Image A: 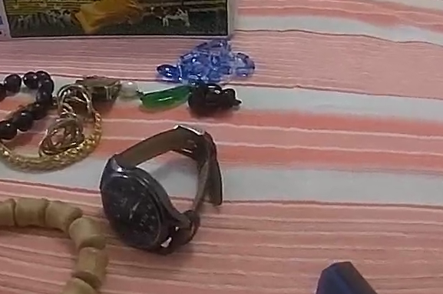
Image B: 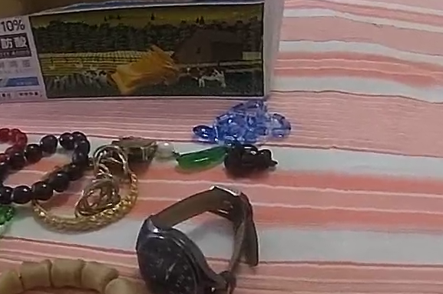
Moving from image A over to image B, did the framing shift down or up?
up

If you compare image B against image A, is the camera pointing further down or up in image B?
up

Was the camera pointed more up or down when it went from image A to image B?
up

